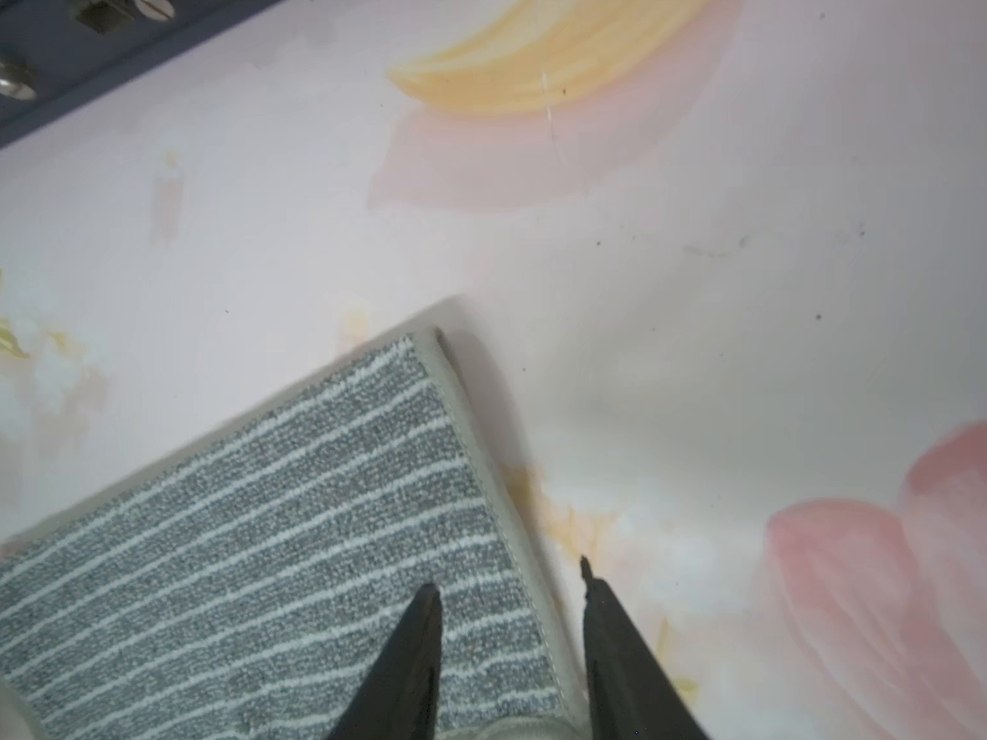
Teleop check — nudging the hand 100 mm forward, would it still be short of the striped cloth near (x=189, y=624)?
no
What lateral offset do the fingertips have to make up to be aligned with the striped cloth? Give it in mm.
left by 133 mm
